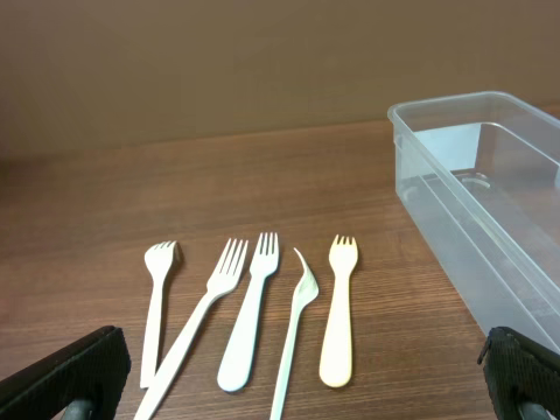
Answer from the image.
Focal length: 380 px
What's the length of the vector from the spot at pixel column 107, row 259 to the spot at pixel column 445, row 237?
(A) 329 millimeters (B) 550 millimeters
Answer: (A)
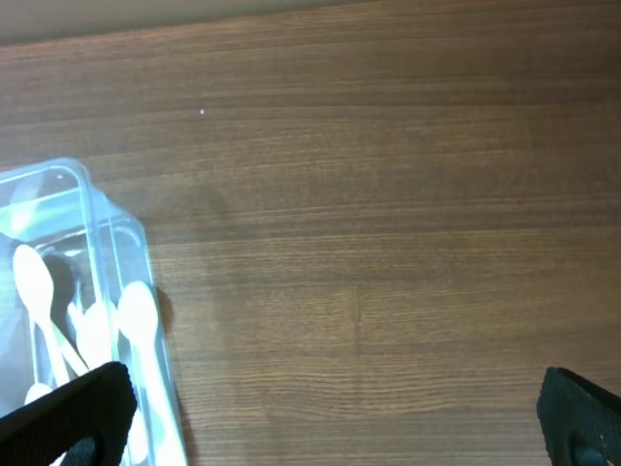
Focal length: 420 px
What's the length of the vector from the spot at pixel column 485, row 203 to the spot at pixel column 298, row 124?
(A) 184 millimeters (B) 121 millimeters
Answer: (A)
